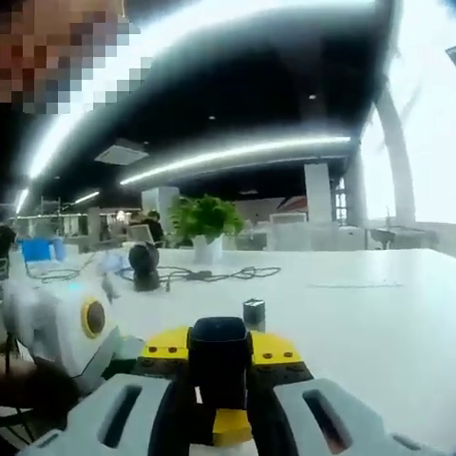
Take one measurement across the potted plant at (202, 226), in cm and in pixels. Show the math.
Physical size: about 27.1 cm
Endpoints: (183, 239), (233, 206)
Apparent size = sqrt((233 - 183)^2 + (239 - 206)^2) = 60 px
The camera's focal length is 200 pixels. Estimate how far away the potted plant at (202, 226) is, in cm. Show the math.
Distance = focal length * physical size / apparent size = 200 * 27.1 / 60 = 90.3 cm
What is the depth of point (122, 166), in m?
4.074
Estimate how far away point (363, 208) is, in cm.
350.5
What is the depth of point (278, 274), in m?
0.665
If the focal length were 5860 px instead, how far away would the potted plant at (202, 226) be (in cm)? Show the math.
Distance = focal length * physical size / apparent size = 5860 * 27.1 / 60 = 2646.8 cm
